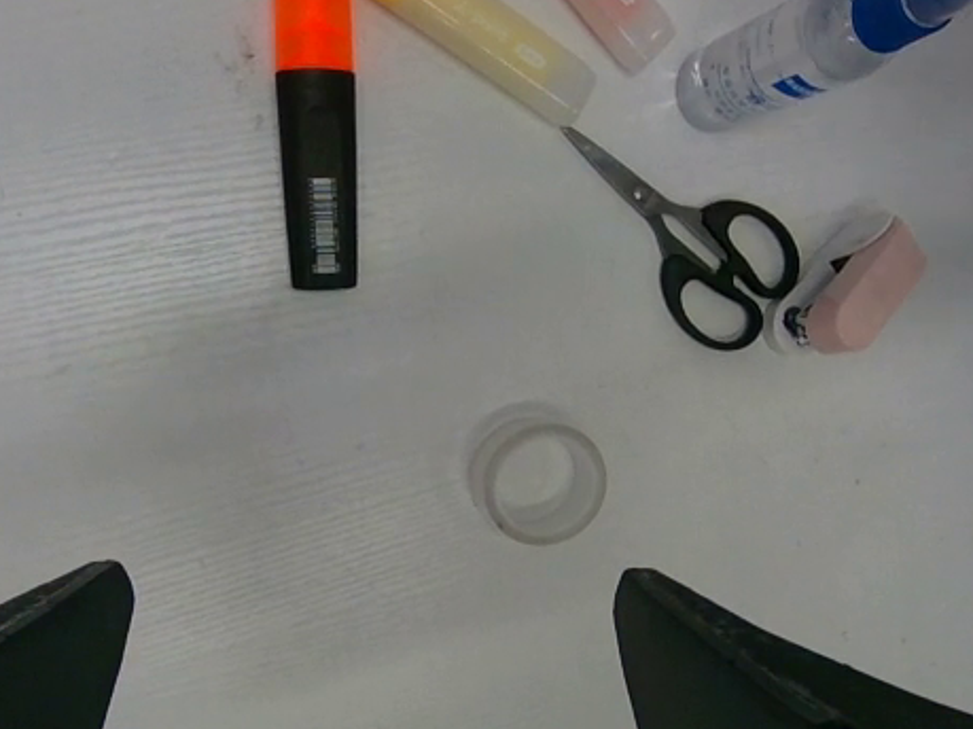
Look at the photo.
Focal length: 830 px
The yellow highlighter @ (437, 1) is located 23.0 cm from the end effector's fingertips.
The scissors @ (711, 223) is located 25.4 cm from the end effector's fingertips.
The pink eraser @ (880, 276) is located 27.4 cm from the end effector's fingertips.
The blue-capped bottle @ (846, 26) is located 22.3 cm from the end effector's fingertips.
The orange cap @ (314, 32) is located 21.2 cm from the end effector's fingertips.
